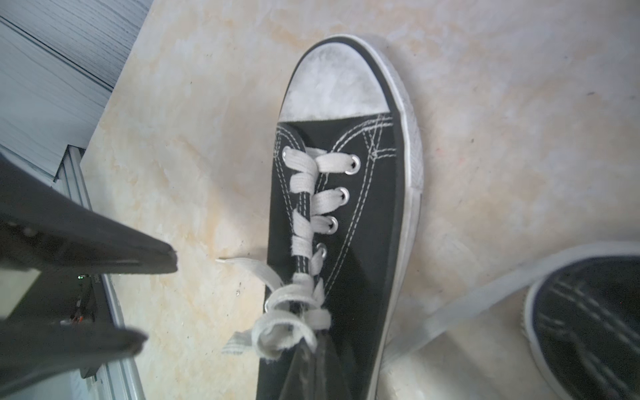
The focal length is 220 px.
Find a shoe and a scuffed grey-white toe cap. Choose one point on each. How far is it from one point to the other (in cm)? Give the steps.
Shoe: at (347, 150), depth ≈ 11.3 cm
Scuffed grey-white toe cap: at (334, 89), depth ≈ 11.9 cm
Offset across the image ≈ 3.3 cm
Depth offset = 11.9 - 11.3 = 0.6 cm
Distance = sqrt(offset across the image^2 + depth offset^2) = sqrt(3.3^2 + 0.6^2) = 3.4 cm
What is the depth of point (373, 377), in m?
0.100
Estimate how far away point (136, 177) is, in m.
0.301
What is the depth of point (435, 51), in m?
0.133
